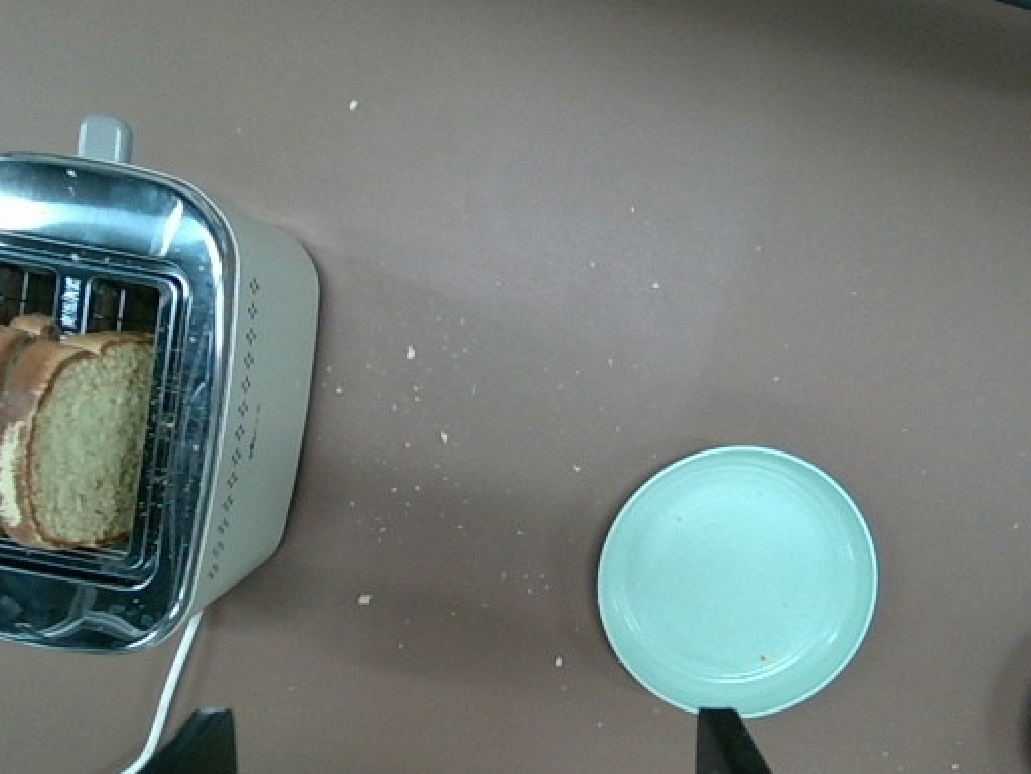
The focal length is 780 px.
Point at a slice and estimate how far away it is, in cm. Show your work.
Position in the image: (75, 396)
Edges: (55, 546), (81, 336)
Apparent span = sqrt((81 - 55)^2 + (546 - 336)^2) = 212 px
Physical span: about 10.0 cm
Distance from the camera = focal length * physical span / apparent span = 780 * 10.0 / 212 = 36.8 cm
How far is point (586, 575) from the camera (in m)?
0.576
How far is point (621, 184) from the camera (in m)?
0.549
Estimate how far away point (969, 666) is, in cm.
57.9
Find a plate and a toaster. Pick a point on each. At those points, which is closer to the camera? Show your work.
Plate: at (738, 577), depth: about 56.9 cm
Toaster: at (93, 240), depth: about 37.6 cm
Depths: 37.6 < 56.9
Closer to the camera: toaster
